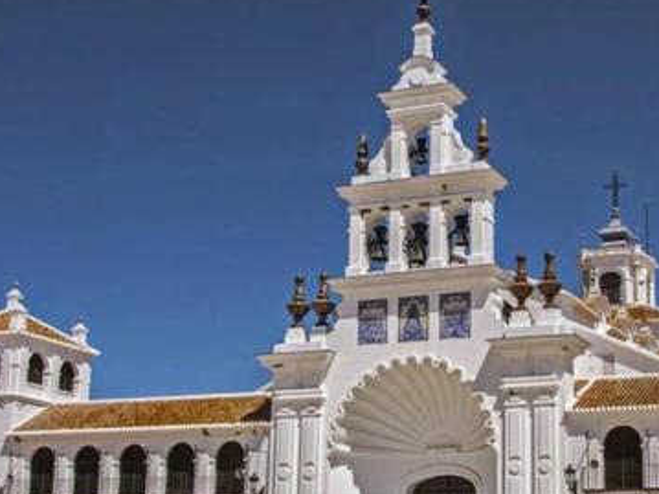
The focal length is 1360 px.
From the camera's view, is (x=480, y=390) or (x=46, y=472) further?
(x=46, y=472)

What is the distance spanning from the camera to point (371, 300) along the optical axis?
1553 inches

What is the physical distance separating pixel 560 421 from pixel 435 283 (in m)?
5.39

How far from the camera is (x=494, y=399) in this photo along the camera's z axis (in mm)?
36895

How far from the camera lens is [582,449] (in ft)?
118

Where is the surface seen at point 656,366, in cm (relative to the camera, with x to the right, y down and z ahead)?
(1089, 398, 4464)

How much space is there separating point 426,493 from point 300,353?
5474mm

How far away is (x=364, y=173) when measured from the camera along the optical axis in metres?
40.6

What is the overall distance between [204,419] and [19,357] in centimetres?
881

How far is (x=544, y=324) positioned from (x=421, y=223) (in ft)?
17.4

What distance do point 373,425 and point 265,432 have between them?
3.85 metres

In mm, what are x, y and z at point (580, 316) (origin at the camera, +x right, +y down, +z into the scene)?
(8624, 2394, 46147)

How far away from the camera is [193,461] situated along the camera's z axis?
42.6 metres

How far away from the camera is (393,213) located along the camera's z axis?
3971cm

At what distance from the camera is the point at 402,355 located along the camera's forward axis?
38595 mm

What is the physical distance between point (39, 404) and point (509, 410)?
19570mm

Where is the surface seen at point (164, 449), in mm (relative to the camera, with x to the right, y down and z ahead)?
(-5194, 6372, 43249)

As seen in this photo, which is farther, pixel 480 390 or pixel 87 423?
pixel 87 423

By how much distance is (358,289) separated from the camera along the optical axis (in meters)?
39.6

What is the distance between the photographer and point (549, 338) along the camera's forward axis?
118 ft
